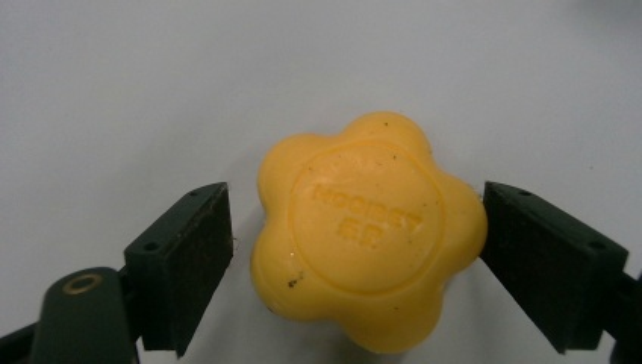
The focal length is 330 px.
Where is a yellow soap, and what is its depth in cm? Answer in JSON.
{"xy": [368, 231], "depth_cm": 8.2}
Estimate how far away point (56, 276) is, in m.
0.12
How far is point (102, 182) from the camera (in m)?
0.12
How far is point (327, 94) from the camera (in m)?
0.13
